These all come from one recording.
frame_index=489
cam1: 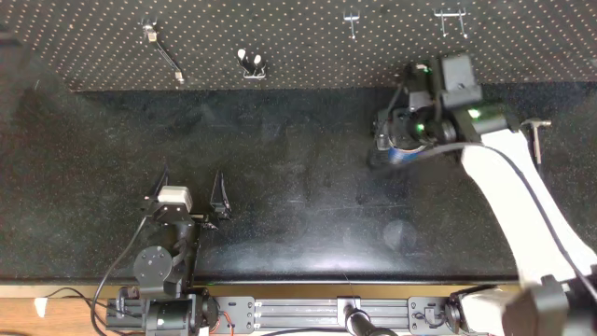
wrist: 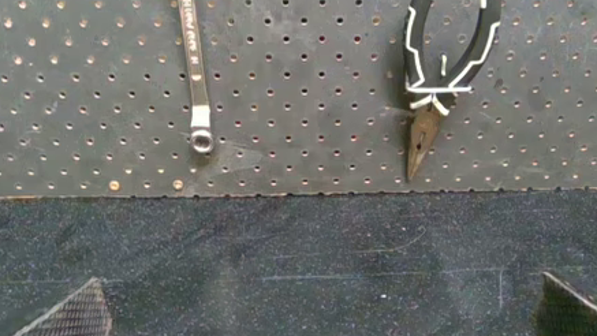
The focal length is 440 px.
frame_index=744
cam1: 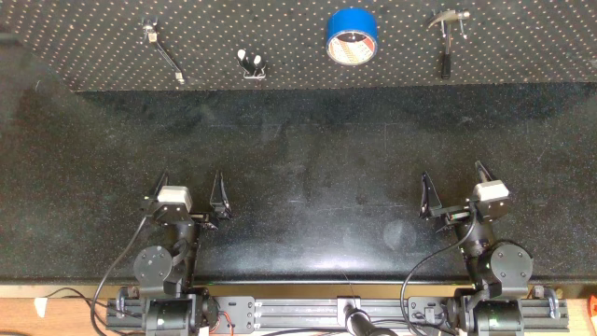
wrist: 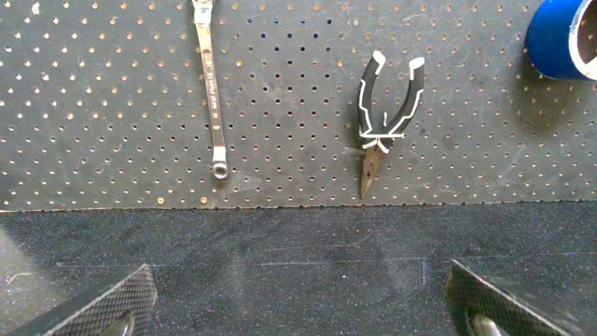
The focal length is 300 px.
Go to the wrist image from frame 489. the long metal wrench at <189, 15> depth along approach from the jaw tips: 23.8 cm
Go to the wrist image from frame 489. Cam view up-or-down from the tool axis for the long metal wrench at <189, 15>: up
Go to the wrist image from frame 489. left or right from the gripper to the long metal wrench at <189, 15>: left
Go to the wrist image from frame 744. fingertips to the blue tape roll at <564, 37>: 33.4 cm
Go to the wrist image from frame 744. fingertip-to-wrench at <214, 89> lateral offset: 9.6 cm left
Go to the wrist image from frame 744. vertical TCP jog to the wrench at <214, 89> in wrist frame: 0.9 cm up
